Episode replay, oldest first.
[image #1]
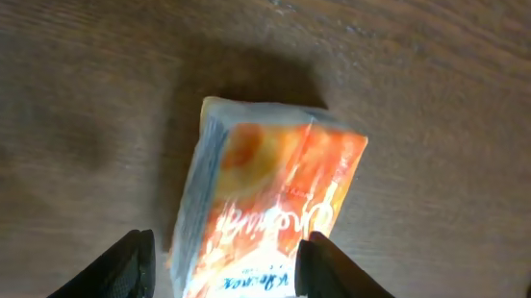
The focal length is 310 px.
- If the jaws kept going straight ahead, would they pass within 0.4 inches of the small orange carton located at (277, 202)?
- No.
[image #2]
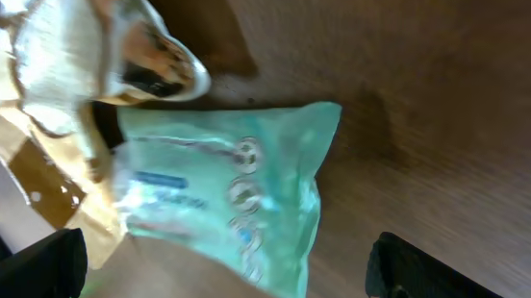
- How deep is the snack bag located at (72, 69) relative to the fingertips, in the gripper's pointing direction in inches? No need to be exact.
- That'd be 3 inches.
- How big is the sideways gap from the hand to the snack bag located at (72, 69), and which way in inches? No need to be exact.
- Close to 3 inches left.
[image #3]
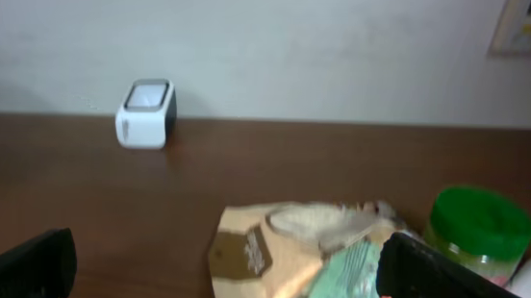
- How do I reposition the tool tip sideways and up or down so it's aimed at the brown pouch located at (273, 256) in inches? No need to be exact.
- Roughly 2 inches right and 6 inches down.
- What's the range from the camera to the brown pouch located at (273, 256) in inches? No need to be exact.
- That's 11 inches.
